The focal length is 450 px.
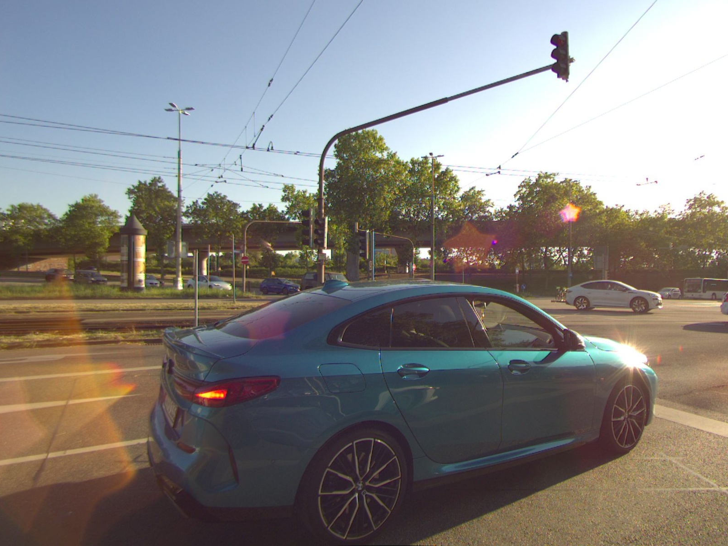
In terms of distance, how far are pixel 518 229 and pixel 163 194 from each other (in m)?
56.4

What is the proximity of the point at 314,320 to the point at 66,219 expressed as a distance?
87981 mm

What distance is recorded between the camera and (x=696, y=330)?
12674 mm

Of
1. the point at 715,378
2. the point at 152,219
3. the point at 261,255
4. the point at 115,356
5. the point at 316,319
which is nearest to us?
the point at 316,319

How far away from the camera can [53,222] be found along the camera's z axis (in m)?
83.2

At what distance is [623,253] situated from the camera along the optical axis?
63.7 meters

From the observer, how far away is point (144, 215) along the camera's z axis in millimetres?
72317

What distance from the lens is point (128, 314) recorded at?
16077mm

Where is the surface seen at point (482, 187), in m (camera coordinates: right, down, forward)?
(20.48, -14.19, 76.40)

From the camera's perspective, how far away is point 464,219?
75241mm

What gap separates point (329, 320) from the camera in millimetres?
2639

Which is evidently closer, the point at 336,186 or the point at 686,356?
the point at 686,356

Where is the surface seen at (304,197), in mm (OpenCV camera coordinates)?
(-7005, -8665, 54067)

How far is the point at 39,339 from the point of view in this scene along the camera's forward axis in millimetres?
9631

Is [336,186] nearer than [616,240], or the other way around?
[336,186]

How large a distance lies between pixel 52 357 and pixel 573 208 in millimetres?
81040

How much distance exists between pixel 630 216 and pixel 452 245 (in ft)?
98.8

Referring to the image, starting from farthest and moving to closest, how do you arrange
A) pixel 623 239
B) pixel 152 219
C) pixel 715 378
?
pixel 152 219 > pixel 623 239 > pixel 715 378

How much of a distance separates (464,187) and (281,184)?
36528 millimetres

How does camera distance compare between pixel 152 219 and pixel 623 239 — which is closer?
pixel 623 239

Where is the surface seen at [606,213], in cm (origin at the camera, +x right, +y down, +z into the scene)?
(3804, -890, 6796)

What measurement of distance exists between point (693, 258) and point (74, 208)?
10461 centimetres

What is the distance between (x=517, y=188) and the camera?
240 ft
